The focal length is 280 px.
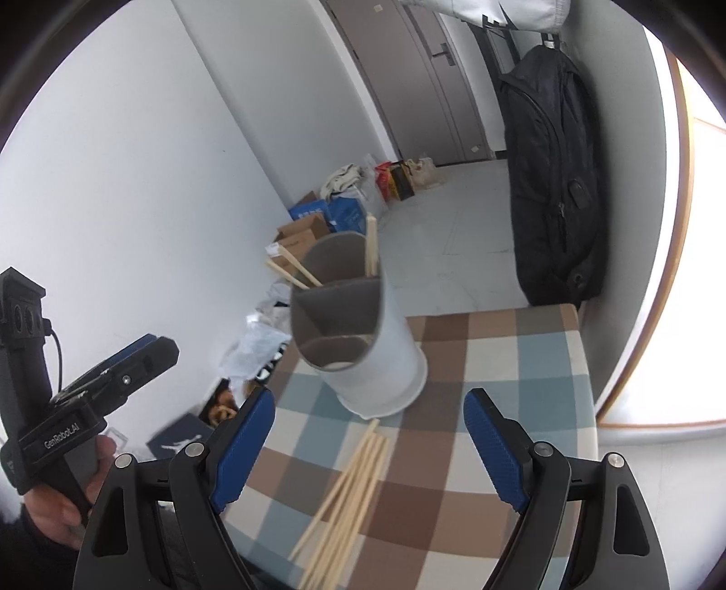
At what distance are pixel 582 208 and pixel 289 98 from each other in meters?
1.60

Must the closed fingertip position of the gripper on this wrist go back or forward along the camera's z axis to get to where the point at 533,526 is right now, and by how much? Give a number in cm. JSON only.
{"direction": "back", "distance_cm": 8.8}

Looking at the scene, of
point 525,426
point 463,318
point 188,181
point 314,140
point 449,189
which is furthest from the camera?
point 449,189

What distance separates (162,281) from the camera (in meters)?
0.79

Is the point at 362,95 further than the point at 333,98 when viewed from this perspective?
Yes

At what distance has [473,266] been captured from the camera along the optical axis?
104.0cm

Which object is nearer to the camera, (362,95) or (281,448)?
(281,448)

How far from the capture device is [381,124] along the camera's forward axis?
185.7 cm

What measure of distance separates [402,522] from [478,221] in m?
1.33

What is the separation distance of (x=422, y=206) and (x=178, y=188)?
4.291ft

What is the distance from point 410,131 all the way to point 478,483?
2.34 meters

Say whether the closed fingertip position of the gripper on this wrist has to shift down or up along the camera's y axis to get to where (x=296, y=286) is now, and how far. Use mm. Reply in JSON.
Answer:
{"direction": "up", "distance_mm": 67}

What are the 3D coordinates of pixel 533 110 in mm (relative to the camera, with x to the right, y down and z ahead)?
(198, -247, 223)

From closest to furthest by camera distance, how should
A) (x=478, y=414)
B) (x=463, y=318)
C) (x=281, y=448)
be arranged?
(x=478, y=414) < (x=281, y=448) < (x=463, y=318)

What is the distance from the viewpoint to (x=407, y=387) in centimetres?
28.9

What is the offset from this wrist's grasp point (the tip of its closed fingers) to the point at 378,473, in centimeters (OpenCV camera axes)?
(0.8, 12.3, 12.1)

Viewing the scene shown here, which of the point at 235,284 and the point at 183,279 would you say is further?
the point at 235,284

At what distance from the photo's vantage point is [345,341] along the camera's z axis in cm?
26.0

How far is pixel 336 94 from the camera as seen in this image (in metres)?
1.48

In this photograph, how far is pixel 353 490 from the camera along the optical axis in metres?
0.24

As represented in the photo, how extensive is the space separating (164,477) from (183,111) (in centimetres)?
130.6

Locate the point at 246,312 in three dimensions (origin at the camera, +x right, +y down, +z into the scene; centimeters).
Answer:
(-51.9, -1.3, 110.6)

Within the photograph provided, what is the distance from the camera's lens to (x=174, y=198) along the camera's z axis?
2.595 ft

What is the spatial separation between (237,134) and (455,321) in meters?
1.24

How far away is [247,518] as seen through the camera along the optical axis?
24.6 cm

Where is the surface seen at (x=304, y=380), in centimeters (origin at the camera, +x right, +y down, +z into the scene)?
(-9.0, 9.1, 38.0)

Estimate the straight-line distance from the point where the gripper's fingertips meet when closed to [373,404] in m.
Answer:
0.17
